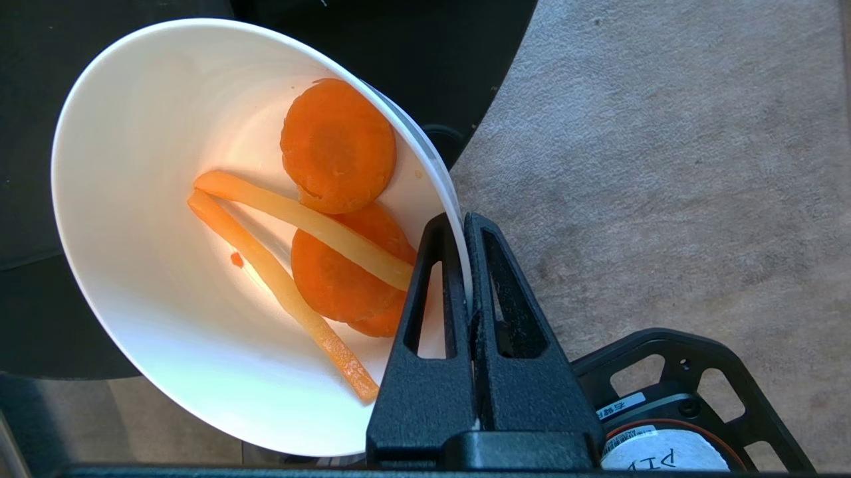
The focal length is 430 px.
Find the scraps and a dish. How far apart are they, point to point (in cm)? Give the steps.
Scraps: at (338, 146), depth ≈ 13.0 cm
Dish: at (133, 198), depth ≈ 13.2 cm
Offset in the image plane ≈ 6.6 cm
Depth offset = 13.2 - 13.0 = 0.2 cm
Distance = √(offset in the image plane² + depth offset²) = √(6.6² + 0.2²) = 6.6 cm
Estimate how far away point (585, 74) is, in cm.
68.6
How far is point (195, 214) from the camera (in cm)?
14.8
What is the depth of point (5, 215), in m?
0.368
